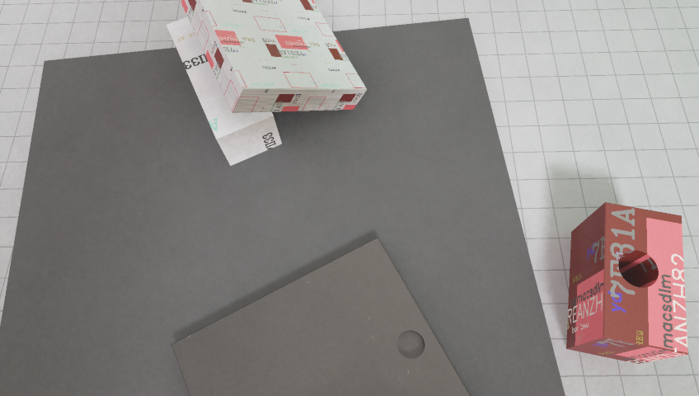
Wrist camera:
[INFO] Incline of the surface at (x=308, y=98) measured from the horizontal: 90 deg
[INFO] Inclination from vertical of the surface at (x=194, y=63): 90 deg
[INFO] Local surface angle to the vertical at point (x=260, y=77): 57 deg
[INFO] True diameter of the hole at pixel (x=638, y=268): 0.8 inches
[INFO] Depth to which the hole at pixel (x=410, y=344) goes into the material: 0.2 inches
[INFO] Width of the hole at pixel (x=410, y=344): 0.6 inches
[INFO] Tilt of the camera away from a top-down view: 23 deg
